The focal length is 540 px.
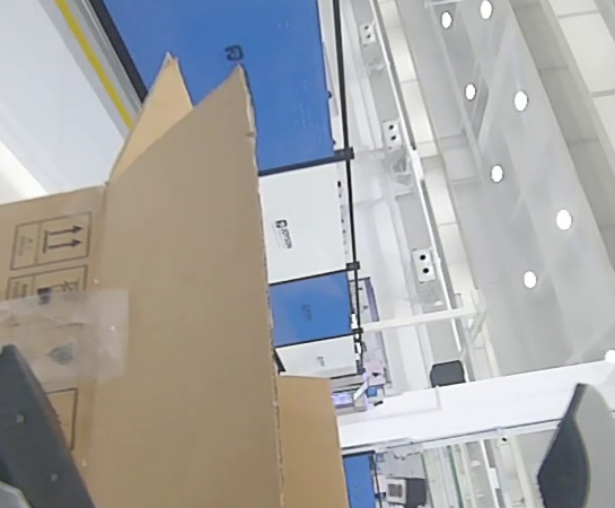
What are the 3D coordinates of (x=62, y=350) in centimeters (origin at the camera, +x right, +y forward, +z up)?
(-12.4, 26.7, -4.8)

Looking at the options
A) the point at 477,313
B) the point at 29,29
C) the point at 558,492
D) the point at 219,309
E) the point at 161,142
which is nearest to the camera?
the point at 558,492

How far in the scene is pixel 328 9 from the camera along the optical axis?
105.64 inches

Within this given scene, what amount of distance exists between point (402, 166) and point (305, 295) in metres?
3.44

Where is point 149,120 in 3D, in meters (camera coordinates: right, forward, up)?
(-0.107, 0.384, 0.089)

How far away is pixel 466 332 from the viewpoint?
262.20 inches

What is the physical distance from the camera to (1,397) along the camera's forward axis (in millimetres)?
95

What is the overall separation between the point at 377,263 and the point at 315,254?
2.84 meters

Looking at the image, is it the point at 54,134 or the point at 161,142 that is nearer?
the point at 161,142

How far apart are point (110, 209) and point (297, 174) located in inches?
124.43

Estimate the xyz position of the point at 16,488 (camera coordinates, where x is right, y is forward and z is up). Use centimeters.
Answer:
(-4.8, 8.1, -3.8)

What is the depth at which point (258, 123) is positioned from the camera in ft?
10.18

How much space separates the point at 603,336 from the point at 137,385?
6.12 metres

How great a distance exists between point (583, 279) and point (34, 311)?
623.3cm

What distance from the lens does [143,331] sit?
10.50 inches

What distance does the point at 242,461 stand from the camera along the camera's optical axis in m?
0.21

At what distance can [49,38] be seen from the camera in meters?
2.14

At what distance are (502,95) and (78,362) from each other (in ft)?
23.82

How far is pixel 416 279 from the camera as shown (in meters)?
6.70

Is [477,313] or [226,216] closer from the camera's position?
[226,216]

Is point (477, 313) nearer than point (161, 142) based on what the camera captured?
No

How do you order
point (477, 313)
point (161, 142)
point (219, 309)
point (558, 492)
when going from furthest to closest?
point (477, 313) → point (161, 142) → point (219, 309) → point (558, 492)

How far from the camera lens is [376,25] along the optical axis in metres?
7.72
